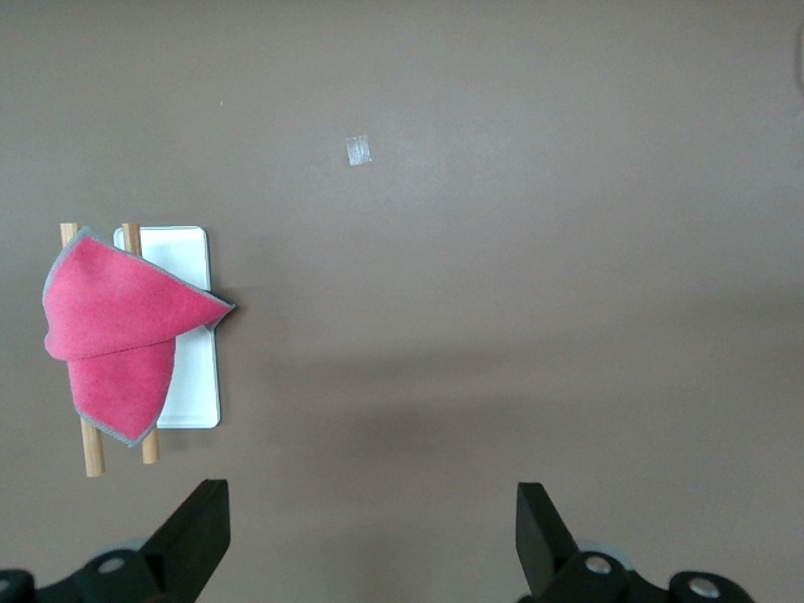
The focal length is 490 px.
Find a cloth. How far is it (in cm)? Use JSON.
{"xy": [118, 313], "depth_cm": 44.7}
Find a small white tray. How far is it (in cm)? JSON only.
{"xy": [173, 248], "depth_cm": 55.8}
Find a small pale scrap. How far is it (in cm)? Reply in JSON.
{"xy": [358, 150], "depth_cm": 54.2}
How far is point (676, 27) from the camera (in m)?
0.518
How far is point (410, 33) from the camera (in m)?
0.525
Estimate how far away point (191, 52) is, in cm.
53.3
